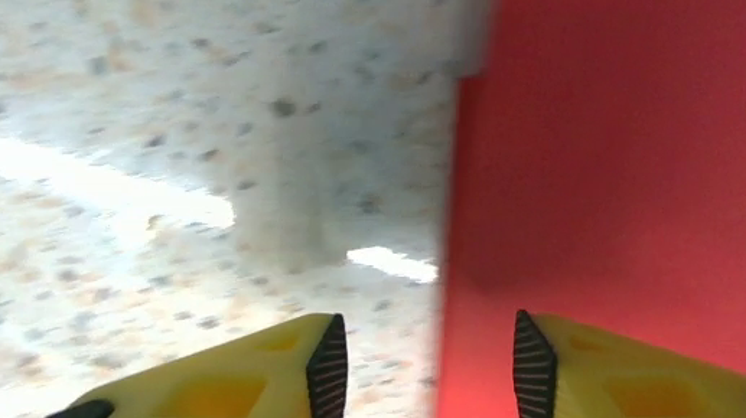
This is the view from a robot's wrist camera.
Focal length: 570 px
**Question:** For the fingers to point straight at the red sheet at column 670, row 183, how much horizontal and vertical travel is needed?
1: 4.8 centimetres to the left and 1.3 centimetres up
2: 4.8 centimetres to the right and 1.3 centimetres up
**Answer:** 2

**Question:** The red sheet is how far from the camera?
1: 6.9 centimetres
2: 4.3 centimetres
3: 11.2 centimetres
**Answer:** 3

